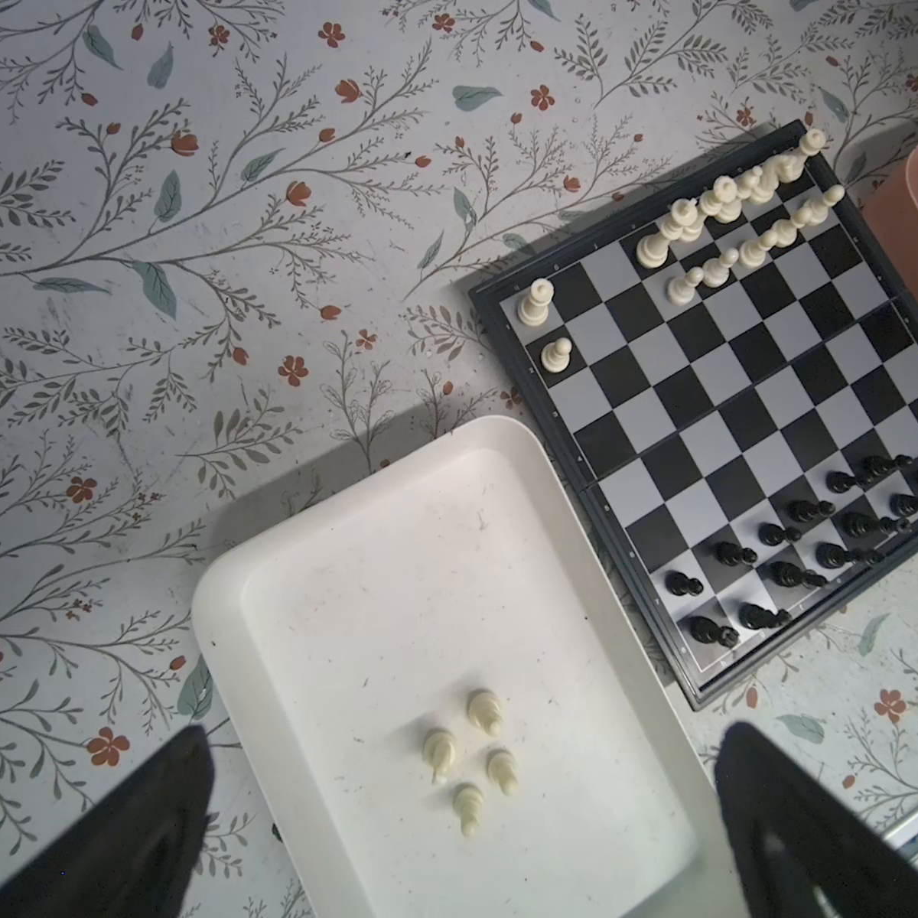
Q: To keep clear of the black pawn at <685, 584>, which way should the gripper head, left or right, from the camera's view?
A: Left
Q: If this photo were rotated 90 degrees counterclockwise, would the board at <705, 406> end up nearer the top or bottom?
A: Top
